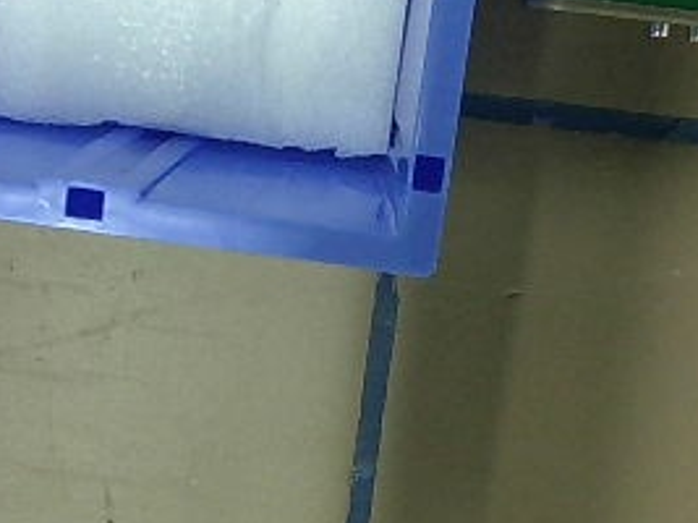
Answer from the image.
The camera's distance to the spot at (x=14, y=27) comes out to 431 millimeters.
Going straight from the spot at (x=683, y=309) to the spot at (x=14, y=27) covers 279 millimeters.
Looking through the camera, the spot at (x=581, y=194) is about 475 millimeters away.
